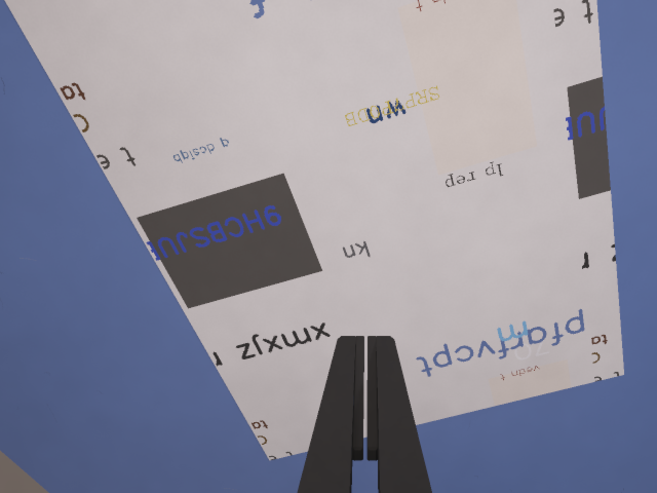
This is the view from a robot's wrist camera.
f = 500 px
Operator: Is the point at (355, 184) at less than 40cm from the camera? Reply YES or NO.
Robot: YES
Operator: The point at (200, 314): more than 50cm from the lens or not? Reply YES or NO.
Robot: NO
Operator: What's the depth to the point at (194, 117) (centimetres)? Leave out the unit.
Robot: 21.0
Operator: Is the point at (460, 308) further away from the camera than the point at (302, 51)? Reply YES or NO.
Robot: YES
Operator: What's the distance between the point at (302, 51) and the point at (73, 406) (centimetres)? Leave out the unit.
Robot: 22.6
